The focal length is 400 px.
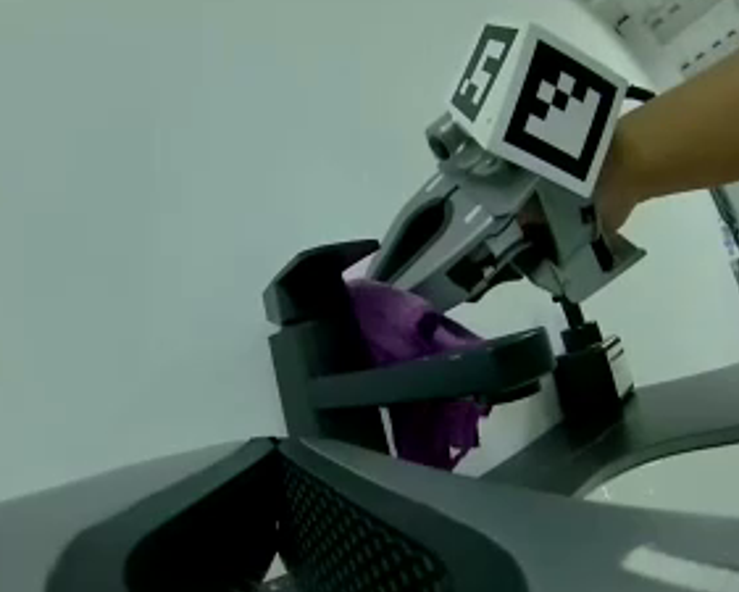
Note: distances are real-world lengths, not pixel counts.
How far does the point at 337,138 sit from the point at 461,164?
187 millimetres

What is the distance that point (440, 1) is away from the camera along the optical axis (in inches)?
26.58

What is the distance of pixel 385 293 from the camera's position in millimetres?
228

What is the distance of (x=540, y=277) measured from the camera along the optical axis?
0.791 feet

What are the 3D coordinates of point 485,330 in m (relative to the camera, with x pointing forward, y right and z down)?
(0.404, 0.116, 0.035)

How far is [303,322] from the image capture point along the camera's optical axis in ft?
0.699

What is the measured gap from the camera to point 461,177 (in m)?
0.232

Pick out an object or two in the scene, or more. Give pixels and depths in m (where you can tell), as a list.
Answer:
- cloth (437,430)
- faucet (340,359): 0.213 m

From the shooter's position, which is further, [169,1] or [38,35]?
[169,1]

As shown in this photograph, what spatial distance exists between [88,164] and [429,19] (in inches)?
24.83

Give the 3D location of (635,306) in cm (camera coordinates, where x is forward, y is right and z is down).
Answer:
(66.4, 46.5, 2.6)

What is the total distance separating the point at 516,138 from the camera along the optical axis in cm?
17.5

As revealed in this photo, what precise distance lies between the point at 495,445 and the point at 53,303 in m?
0.374

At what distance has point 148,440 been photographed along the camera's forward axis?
8.13 inches

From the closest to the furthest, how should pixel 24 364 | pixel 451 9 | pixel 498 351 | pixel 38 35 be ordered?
pixel 498 351
pixel 24 364
pixel 38 35
pixel 451 9

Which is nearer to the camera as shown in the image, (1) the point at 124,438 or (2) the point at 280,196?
(1) the point at 124,438

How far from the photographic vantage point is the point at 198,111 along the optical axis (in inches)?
11.19

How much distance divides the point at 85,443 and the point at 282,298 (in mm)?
143
